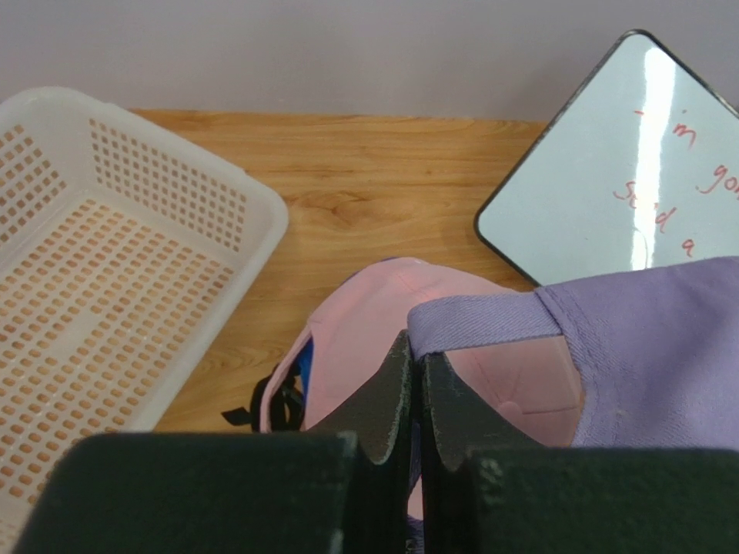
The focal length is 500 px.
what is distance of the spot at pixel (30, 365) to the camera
46.8cm
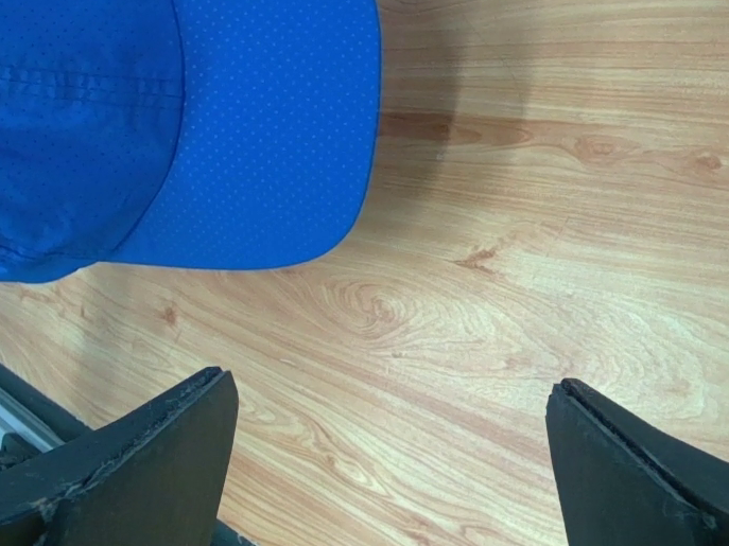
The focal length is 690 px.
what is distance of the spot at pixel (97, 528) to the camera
8.3cm
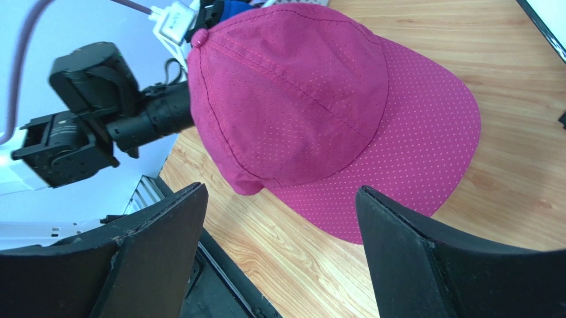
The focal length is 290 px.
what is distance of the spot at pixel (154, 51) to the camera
68.6cm
